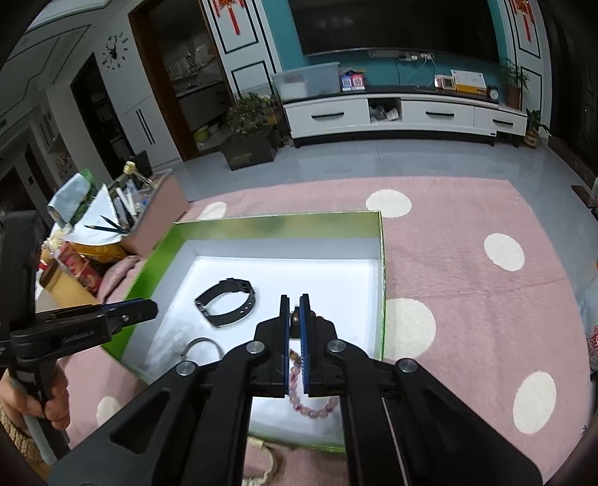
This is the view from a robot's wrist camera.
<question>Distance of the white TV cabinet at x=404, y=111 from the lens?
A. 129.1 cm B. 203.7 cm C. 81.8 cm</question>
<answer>A.</answer>
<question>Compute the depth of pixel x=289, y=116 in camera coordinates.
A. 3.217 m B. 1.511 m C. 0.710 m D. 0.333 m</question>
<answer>B.</answer>
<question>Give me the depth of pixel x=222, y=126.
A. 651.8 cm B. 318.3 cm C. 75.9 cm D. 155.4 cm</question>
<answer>B.</answer>
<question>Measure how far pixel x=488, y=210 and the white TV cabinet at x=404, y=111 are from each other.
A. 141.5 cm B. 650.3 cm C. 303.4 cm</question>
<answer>A.</answer>
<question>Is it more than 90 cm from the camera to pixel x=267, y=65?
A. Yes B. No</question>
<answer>A.</answer>
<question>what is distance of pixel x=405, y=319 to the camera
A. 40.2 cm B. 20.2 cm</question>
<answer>B.</answer>
